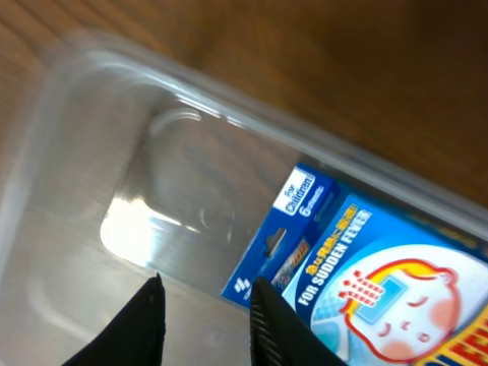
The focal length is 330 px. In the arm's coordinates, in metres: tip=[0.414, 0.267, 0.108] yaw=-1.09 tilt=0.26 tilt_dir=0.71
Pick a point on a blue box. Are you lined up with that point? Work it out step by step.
Blue box: at (393, 296)
Going straight down, the gripper lands at: (219, 205)
Gap right in the picture ≈ 0.089 m
Gap up in the picture ≈ -0.034 m
Picture right, in the arm's axes = (cos(yaw), sin(yaw)) = (cos(-1.09), sin(-1.09)) = (0.462, -0.887)
Picture up, in the arm's axes = (-sin(yaw), cos(yaw)) = (0.887, 0.462)
Move = gap right · picture right + gap up · picture up = 0.089 · (0.462, -0.887) + (-0.034) · (0.887, 0.462) = (0.011, -0.095) m
Target = tip + move = (0.414, 0.267) + (0.011, -0.095) = (0.425, 0.172) m
Distance to move = √(0.011² + (-0.095)²) = 0.096 m
Lined up (within 0.02 m)? 0.096 ≥ 0.02, so no
